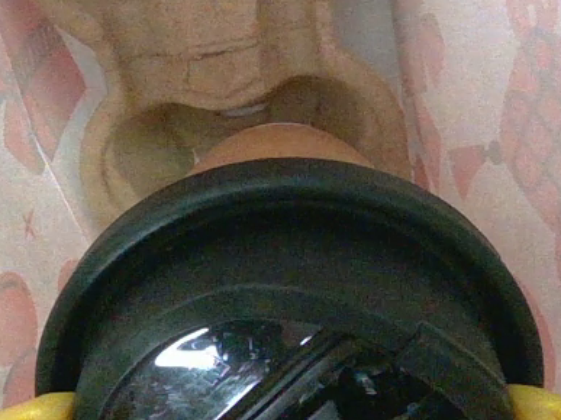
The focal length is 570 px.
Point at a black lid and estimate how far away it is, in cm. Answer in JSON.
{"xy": [292, 339], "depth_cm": 7.5}
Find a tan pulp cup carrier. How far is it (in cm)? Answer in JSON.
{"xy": [209, 34], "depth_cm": 17.0}
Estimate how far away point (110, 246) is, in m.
0.085
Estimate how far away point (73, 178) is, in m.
0.181
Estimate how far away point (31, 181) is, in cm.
15.4
